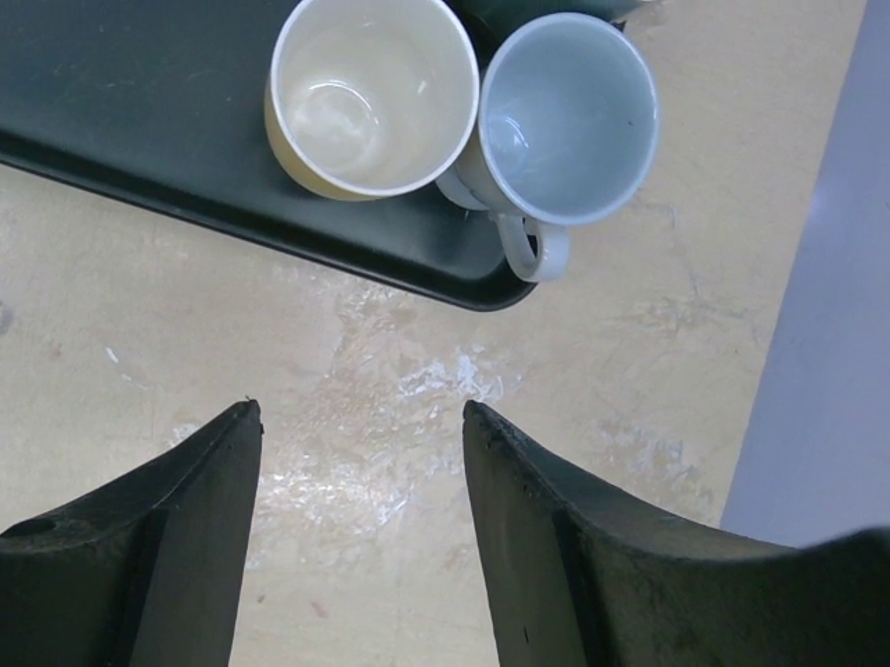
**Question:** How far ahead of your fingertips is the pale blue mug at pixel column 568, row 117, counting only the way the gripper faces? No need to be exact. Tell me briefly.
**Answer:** 20 centimetres ahead.

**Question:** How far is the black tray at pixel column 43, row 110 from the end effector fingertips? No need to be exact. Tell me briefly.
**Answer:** My estimate: 25 centimetres.

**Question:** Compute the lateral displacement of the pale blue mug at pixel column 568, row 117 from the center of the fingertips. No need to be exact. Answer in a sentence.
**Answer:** It comes to 10 centimetres right.

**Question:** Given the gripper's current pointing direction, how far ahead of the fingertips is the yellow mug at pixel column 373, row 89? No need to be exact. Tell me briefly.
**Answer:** Around 22 centimetres to go.

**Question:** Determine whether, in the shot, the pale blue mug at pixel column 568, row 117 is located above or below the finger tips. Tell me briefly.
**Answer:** The pale blue mug at pixel column 568, row 117 appears above the finger tips in the shot.

